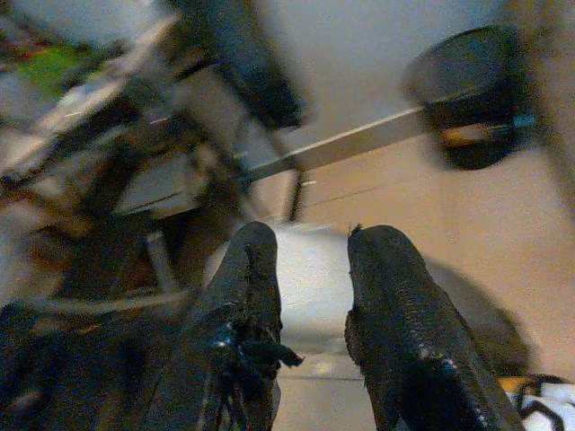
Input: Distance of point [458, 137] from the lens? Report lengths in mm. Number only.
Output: 966
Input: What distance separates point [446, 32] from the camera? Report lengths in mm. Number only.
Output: 915
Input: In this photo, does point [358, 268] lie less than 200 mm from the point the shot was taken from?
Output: yes
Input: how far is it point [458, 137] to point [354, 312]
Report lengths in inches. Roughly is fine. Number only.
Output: 40
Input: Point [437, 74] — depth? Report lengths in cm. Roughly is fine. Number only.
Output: 94
